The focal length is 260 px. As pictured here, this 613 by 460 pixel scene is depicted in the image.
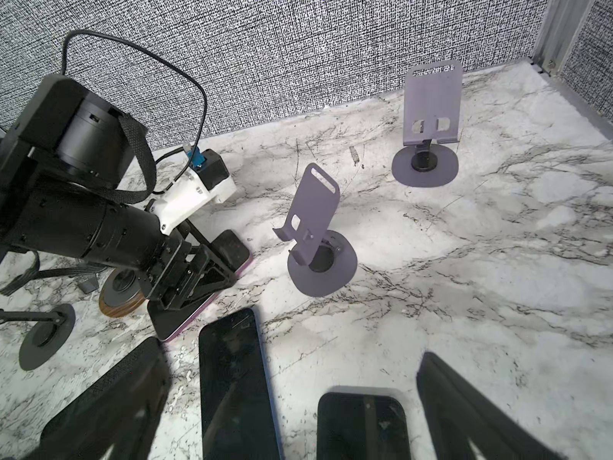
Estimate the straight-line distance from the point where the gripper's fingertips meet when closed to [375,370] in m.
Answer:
0.180

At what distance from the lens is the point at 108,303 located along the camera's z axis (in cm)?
36.2

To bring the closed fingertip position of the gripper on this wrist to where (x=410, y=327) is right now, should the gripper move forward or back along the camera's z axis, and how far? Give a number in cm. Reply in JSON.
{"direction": "forward", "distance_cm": 16.3}

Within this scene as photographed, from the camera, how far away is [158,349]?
0.997 feet

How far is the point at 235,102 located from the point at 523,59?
537 millimetres

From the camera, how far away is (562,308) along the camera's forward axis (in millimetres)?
240

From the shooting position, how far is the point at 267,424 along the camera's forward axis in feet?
0.769

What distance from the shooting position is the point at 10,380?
0.340 metres

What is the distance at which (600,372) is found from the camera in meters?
0.211

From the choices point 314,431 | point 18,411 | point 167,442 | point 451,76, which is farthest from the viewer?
point 18,411

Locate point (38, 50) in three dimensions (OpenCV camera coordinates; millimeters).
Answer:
(-528, -329, 470)

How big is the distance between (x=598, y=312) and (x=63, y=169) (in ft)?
1.425

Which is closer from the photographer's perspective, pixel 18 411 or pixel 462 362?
pixel 462 362

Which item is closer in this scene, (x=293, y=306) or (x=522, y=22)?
(x=293, y=306)

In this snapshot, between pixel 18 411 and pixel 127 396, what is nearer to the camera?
pixel 127 396

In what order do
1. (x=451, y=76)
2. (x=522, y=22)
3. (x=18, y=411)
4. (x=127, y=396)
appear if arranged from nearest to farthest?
(x=127, y=396), (x=451, y=76), (x=18, y=411), (x=522, y=22)

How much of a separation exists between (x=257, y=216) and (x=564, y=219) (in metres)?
0.369

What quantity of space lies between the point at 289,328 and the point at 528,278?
24.1 cm

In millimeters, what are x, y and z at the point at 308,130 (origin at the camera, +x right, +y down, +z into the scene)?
(2, -184, 507)

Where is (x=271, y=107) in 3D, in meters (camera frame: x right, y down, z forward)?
(-0.075, -0.238, 0.526)

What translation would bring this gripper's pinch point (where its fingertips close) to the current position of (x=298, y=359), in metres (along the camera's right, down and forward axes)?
(-0.005, 0.076, 0.171)

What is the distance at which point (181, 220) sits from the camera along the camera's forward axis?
0.884ft

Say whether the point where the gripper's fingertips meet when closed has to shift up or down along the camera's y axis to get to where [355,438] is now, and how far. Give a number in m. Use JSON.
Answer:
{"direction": "down", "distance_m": 0.111}

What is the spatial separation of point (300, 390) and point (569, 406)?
0.681 ft

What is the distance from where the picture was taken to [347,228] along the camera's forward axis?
347mm

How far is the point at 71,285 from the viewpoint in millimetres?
423

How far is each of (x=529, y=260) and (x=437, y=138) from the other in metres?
0.155
